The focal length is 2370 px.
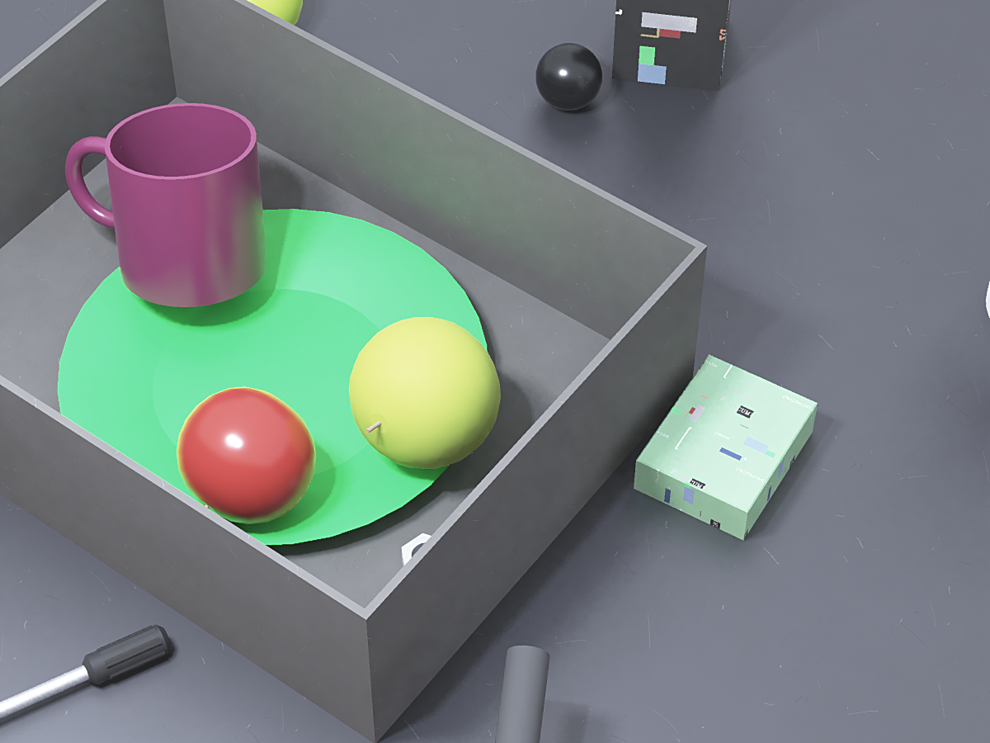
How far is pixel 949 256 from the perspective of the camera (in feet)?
4.76

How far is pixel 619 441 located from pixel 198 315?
0.882 ft

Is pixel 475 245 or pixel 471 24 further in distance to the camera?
pixel 471 24

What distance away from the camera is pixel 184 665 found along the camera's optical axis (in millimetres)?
1268

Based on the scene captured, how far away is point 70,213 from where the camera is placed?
4.812 feet

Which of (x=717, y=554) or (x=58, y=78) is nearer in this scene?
(x=717, y=554)

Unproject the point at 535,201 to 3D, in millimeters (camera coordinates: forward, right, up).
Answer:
(1360, 23, 97)

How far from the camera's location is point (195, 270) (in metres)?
1.35

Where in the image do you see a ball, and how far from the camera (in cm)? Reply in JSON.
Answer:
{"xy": [568, 76], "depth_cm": 149.5}

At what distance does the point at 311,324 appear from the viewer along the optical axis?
140.6 cm

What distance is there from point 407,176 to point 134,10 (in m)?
0.20

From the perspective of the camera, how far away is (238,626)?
124.9cm

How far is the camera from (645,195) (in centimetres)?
148.2

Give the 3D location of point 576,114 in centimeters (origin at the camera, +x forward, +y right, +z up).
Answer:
(152.6, 5.2, 16.5)

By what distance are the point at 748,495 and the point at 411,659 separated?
21.5 centimetres

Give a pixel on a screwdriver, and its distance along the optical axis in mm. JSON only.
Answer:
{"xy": [99, 666], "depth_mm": 1248}

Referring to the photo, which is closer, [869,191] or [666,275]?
[666,275]

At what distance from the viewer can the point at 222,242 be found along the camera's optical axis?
53.10 inches

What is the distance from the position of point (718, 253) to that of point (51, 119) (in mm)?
413
